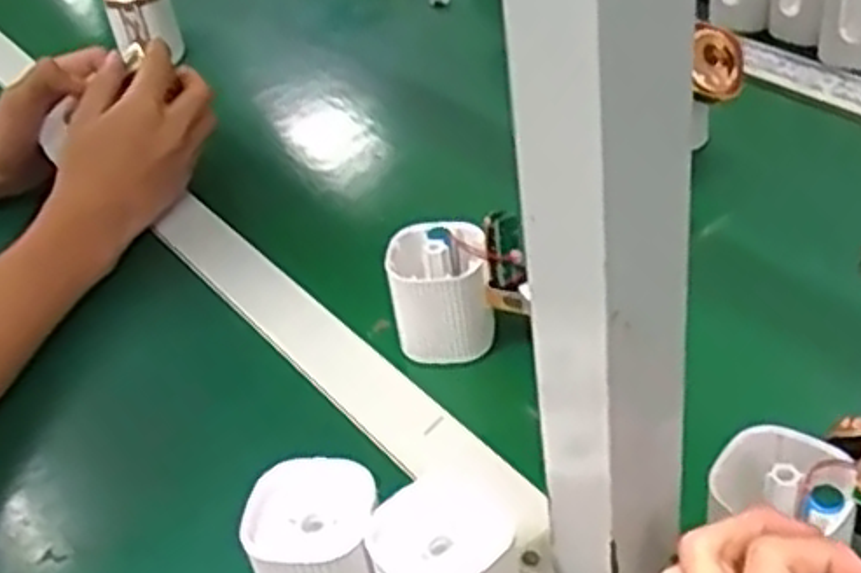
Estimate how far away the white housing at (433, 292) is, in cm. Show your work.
Edge pixels: (439, 221), (439, 364)
Physical size ≈ 8.3 cm
Size in pixels = 364 − 221 = 143 px
Focal length ≈ 1040 px
Depth = focal length × physical size / size in pixels = 1040 × 8.3 / 143 = 60.4 cm
